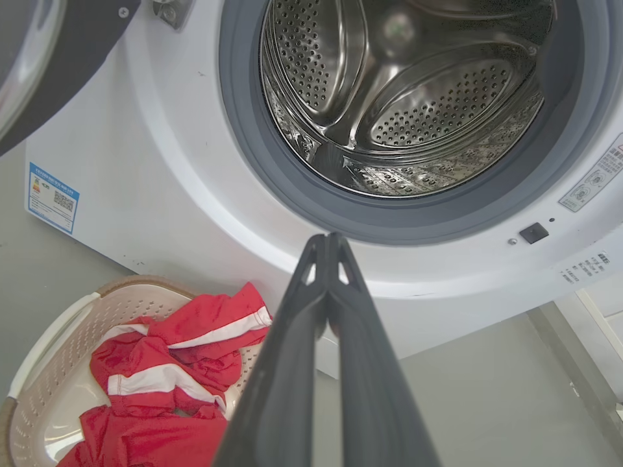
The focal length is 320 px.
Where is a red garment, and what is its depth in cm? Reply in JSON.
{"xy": [166, 364], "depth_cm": 38.5}
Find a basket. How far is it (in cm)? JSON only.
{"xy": [53, 367], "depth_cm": 33.1}
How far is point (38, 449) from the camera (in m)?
0.347
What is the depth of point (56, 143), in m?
0.360
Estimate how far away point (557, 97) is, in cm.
29.4
